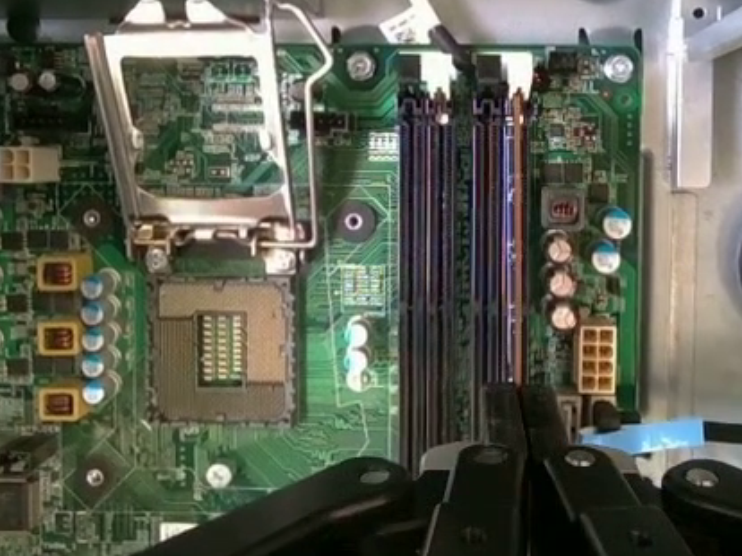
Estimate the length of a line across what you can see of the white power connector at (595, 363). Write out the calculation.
True size ~ 1.8 cm
Opposite edges: (595, 325), (595, 393)
Size in pixels = 393 - 325 = 68 px
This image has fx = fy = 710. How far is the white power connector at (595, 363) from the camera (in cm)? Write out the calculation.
Distance = focal length * true size / size in pixels = 710 * 1.8 / 68 = 18.8 cm
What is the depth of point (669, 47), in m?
0.206
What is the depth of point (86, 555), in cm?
20.5
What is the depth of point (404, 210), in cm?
19.6
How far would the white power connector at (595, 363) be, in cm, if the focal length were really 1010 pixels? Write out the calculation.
Distance = focal length * true size / size in pixels = 1010 * 1.8 / 68 = 26.7 cm
